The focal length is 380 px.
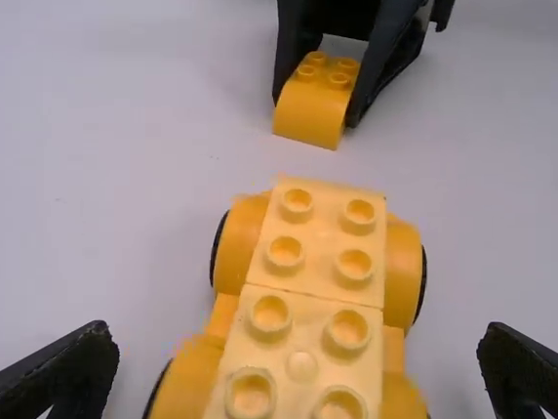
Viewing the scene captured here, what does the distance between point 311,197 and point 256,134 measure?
0.306ft

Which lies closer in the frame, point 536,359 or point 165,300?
point 536,359

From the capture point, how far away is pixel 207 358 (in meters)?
0.082

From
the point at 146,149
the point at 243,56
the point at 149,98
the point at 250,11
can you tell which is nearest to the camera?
the point at 146,149

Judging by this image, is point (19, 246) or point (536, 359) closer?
point (536, 359)

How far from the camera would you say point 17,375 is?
0.221ft

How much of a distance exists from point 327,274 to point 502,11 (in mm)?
342

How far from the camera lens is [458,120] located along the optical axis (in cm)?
20.3

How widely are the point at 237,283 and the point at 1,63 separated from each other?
0.216 m

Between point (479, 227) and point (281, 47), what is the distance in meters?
0.122

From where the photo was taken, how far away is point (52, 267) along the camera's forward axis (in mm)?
134

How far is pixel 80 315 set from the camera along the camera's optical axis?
0.404ft

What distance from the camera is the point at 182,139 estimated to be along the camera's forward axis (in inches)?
7.21

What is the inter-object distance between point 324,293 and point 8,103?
0.201 meters

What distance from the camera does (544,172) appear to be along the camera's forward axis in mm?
177

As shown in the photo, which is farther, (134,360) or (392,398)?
(134,360)

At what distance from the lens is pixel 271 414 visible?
6.7 cm

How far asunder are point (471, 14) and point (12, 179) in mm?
341

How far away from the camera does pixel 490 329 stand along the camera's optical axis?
0.090 meters

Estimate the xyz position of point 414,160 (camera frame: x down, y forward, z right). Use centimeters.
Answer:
(-2.3, 17.9, 6.5)

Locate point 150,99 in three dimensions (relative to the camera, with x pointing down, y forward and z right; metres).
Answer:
(-0.059, 0.205, -0.068)

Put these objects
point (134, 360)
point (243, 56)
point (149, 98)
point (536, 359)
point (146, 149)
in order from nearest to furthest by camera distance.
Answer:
point (536, 359) < point (134, 360) < point (146, 149) < point (149, 98) < point (243, 56)

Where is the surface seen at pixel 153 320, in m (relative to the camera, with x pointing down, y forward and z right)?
(0.035, 0.123, -0.040)
